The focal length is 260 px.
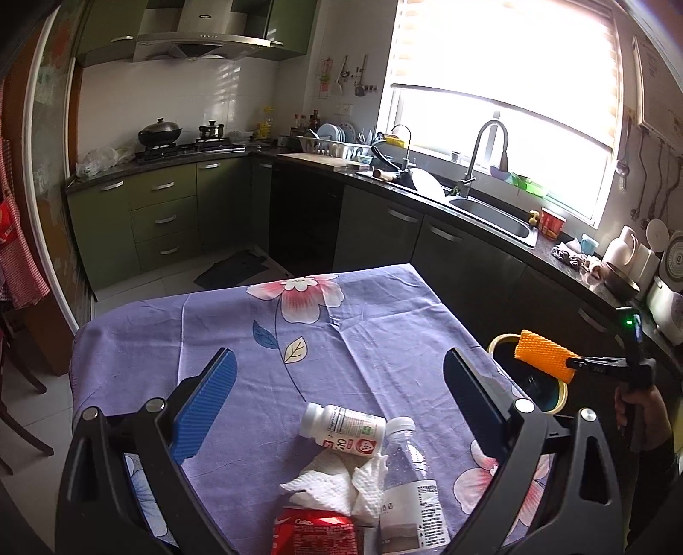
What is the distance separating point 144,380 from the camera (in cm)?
25.3

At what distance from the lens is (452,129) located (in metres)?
1.229

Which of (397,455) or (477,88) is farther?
(477,88)

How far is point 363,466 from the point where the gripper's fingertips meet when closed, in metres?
0.159

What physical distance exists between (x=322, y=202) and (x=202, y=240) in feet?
3.100

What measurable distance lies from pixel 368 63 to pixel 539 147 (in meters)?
1.197

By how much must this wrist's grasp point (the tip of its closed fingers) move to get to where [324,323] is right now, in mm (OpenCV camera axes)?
(-23, 34, 277)

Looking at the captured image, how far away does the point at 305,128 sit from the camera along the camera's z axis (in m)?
1.634

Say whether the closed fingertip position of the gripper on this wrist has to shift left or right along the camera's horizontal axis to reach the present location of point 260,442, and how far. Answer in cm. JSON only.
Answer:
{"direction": "left", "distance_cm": 8.5}

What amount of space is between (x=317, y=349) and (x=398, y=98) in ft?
5.495

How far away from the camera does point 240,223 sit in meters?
1.782

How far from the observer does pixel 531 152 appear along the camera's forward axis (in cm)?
95.7

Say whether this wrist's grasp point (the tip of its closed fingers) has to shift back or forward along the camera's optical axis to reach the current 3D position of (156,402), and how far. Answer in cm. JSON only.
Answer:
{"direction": "back", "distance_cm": 6.6}

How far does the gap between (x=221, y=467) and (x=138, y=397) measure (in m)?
0.140

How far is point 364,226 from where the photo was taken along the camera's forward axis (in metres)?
1.105

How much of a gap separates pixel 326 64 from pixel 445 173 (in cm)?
128.3

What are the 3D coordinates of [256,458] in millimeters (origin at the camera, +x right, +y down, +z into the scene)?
(-86, 186, 218)

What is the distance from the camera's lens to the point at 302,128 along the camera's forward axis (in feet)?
5.328

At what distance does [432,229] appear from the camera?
865mm

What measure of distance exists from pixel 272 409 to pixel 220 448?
7.9 cm

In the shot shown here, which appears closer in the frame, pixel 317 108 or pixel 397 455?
pixel 397 455

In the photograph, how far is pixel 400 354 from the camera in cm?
37.5

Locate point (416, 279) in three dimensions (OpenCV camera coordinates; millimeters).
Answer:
(160, 0, 526)

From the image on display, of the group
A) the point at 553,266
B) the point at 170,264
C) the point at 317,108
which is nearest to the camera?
the point at 553,266

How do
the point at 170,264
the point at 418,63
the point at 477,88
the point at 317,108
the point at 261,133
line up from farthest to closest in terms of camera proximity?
1. the point at 261,133
2. the point at 317,108
3. the point at 170,264
4. the point at 418,63
5. the point at 477,88

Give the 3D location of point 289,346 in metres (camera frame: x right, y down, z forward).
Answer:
(-0.070, 0.095, 0.360)
